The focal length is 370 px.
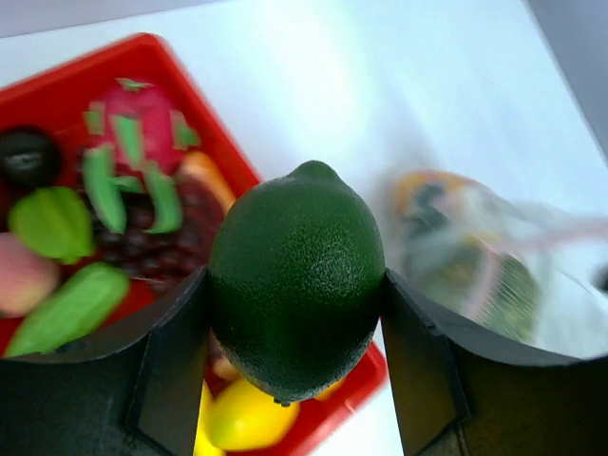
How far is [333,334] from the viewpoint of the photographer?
118 millimetres

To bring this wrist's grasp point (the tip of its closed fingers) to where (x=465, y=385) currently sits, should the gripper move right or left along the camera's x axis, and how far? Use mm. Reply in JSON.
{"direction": "right", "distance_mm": 32}

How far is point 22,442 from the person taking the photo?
0.05m

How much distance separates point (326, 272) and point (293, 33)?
49.0 centimetres

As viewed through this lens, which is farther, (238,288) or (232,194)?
(232,194)

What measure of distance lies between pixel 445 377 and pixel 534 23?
0.79 meters

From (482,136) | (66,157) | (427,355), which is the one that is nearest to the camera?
(427,355)

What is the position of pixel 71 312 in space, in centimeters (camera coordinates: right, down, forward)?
(-21.0, 7.2, 32.9)

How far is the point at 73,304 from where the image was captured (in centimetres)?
33.2

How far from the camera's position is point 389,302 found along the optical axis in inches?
5.02

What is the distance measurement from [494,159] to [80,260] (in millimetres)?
564

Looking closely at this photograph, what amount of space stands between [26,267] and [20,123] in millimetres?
143

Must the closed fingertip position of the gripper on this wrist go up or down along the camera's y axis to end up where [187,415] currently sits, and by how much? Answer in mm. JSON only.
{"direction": "down", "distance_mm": 33}

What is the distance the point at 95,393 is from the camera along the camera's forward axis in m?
0.06

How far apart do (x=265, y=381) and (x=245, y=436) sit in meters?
0.23

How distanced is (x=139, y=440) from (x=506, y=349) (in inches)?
3.02

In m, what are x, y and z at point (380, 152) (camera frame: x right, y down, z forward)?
(0.103, -0.109, 0.511)

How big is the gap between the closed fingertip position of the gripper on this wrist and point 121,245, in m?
0.26

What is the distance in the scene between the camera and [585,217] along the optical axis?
0.58 m

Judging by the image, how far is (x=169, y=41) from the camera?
1.520 feet

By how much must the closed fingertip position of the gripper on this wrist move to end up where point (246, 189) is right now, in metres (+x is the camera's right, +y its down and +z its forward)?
(-0.060, -0.063, 0.241)

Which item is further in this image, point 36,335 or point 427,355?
point 36,335

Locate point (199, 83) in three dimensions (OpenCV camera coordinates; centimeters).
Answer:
(-13.3, -18.7, 46.3)

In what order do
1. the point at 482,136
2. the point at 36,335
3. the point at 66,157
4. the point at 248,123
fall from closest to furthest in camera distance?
the point at 36,335
the point at 66,157
the point at 248,123
the point at 482,136

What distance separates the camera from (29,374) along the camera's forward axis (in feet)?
0.15

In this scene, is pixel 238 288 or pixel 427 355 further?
pixel 238 288

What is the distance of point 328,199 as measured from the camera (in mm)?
126
